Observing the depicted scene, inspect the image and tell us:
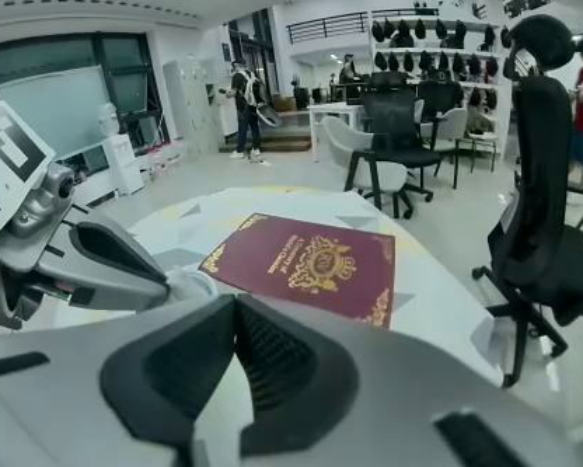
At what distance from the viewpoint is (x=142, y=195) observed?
2301 millimetres

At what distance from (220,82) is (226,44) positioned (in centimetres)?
133.3

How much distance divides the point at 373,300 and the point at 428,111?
114.96 inches

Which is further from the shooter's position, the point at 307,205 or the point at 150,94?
the point at 150,94

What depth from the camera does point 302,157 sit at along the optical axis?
3049 mm

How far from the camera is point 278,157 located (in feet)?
10.148

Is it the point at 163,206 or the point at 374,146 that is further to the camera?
the point at 163,206

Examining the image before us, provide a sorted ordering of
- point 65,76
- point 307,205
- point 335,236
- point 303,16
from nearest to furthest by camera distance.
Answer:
point 335,236, point 307,205, point 65,76, point 303,16

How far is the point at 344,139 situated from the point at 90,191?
3.171 m

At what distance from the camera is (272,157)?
3117mm

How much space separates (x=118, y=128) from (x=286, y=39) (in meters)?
4.928

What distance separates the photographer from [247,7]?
238.9 cm

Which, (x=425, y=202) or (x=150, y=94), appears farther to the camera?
(x=150, y=94)

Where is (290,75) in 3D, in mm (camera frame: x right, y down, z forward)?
(180, -4198, 4768)

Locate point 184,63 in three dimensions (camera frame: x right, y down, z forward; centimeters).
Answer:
(-160.8, -271.4, 239.7)

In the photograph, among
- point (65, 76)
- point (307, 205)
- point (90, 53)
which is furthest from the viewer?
point (90, 53)

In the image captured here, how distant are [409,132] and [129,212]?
9.905 ft

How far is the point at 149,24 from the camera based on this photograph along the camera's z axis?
1837mm

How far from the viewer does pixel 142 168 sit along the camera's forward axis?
2539 mm

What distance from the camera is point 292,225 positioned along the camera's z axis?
329 mm

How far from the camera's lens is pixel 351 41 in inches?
161.93

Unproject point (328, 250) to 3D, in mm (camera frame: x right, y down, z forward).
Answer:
(47, 22, 279)

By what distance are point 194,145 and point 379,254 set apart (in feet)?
12.340
